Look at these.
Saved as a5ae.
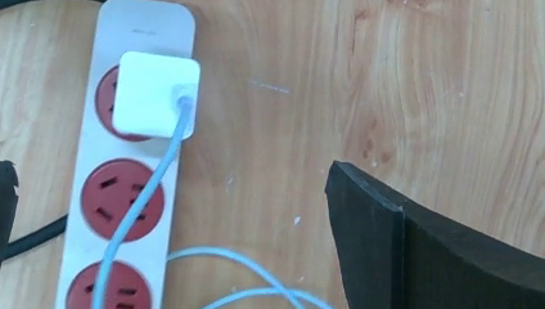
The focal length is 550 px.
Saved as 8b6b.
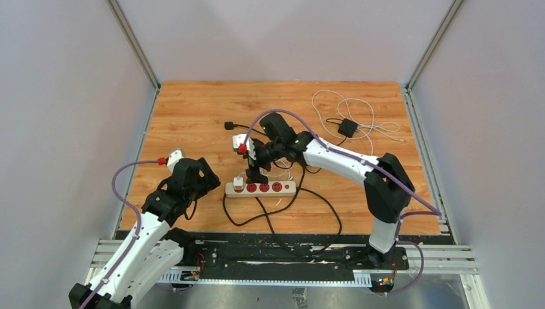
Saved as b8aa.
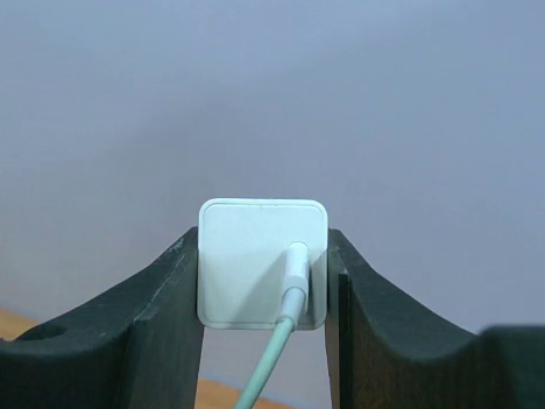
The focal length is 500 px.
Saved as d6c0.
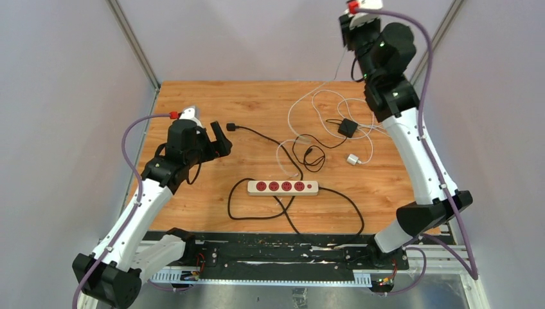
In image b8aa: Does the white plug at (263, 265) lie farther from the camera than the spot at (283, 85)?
no
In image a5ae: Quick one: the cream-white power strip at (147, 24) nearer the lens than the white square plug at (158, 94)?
no
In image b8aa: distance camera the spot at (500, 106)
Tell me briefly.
The spot at (500, 106) sits about 43.6 cm away.
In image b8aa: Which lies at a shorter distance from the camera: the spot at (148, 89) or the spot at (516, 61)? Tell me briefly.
The spot at (516, 61) is closer.
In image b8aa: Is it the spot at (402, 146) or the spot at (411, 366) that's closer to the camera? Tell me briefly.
Closer: the spot at (411, 366)
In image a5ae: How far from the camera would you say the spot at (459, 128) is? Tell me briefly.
31.7 cm.
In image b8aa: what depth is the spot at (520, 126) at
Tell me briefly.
I'd say 44.4 cm.
